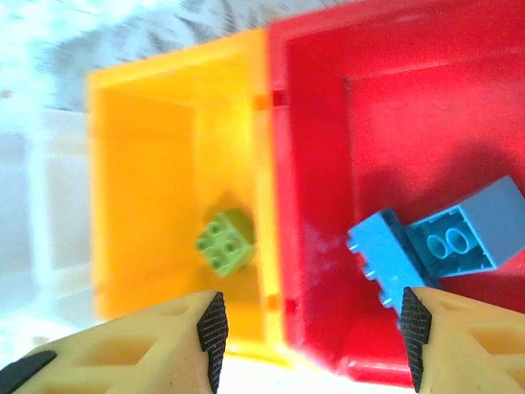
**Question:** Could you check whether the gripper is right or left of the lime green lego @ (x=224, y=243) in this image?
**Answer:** right

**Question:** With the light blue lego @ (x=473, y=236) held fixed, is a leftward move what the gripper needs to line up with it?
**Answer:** No

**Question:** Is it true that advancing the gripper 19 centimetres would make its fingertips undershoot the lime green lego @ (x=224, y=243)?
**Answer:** No

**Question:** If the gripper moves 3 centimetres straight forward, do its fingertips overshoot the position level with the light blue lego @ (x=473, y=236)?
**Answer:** No

